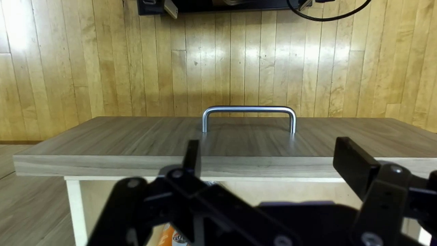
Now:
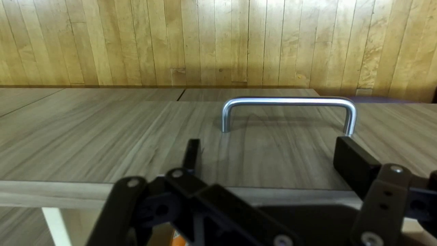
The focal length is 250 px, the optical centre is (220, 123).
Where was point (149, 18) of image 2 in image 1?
[144, 84]
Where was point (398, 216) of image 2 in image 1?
on the gripper
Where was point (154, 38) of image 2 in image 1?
[148, 100]
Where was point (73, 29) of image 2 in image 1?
[75, 92]
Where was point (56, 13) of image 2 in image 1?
[61, 79]
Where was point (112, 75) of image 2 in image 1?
hidden
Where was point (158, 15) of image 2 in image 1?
[152, 81]
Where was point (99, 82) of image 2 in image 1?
hidden
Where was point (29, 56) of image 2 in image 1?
[31, 114]
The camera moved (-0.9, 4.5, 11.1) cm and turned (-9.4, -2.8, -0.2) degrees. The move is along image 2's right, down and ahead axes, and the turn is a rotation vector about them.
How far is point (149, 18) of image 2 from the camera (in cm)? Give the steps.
Same point in image 1: (144, 84)
Lens distortion: small
Without the rotation = (144, 84) rotated by (9.4, 2.8, 0.2) degrees = (155, 41)
Disparity in y = 41 - 18 = 23 px
Pixels from centre = 41 - 123 = -82 px
Depth = (focal length × move down - pixels from centre × move ahead) / disparity = (250 × 4.5 - (-82) × 11.1) / 23 = (1125 - (-910.2)) / 23 = 2035.2 / 23 = 88.5 cm
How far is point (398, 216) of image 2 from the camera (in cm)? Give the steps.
Same point in image 1: it moves with the camera, so can't triangulate
Depth ≈ 8.2 cm
